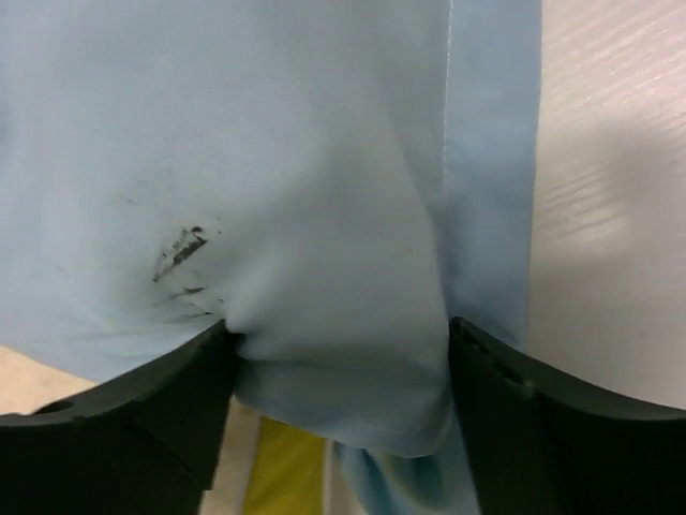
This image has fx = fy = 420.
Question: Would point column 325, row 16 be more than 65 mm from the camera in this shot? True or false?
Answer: True.

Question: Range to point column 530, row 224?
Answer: About 131 mm.

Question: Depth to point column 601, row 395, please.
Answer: About 79 mm.

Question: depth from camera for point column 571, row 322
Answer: About 134 mm.

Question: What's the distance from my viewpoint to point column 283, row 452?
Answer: About 158 mm.

